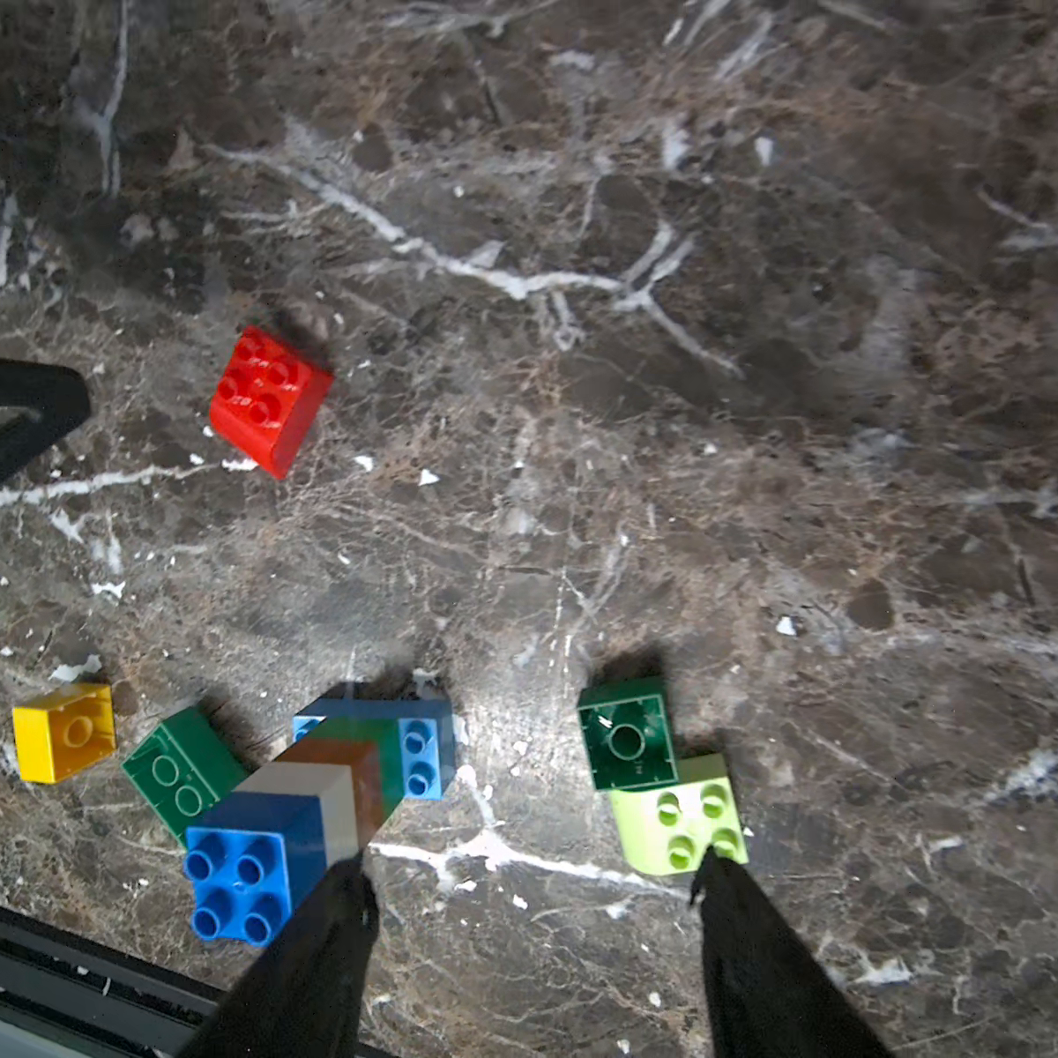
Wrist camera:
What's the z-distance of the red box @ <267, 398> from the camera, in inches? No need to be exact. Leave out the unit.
9
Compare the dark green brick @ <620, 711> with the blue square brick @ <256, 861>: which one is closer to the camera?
blue square brick
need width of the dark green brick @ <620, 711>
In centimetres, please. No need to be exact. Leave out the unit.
3
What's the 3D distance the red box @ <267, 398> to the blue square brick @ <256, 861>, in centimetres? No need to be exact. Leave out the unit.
15
